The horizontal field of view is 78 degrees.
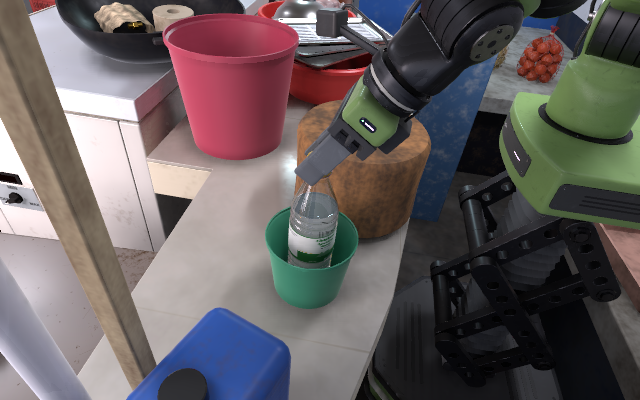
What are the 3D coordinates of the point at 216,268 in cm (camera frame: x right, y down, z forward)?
(-16.2, 10.7, 62.3)

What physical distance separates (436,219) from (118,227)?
4.654 feet

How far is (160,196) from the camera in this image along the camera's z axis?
100.0cm

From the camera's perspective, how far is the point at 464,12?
30.5 centimetres

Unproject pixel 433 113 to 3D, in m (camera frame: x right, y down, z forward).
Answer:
(0.460, -0.351, 1.612)

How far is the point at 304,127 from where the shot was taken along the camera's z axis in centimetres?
66.3

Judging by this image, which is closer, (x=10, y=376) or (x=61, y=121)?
(x=61, y=121)

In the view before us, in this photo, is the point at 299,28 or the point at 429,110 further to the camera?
the point at 429,110

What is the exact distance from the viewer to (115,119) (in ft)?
2.806

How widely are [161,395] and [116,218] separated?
907mm

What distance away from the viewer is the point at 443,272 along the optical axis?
1.099m

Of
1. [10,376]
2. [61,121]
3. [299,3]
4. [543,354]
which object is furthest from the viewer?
[299,3]

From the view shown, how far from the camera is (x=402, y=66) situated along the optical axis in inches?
13.70

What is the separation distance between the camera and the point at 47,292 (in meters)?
0.681

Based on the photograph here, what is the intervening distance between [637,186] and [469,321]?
48.5 centimetres

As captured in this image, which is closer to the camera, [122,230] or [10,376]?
[10,376]

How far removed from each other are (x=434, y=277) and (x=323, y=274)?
2.220ft

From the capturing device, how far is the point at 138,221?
1.047m

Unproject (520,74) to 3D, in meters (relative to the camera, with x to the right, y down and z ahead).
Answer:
(1.095, -0.686, 2.172)

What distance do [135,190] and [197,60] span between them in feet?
1.408

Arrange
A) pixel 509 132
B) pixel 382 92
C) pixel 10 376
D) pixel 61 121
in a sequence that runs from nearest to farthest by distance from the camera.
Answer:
pixel 61 121, pixel 382 92, pixel 10 376, pixel 509 132

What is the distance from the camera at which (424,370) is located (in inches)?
43.60

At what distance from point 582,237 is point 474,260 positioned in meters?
0.188
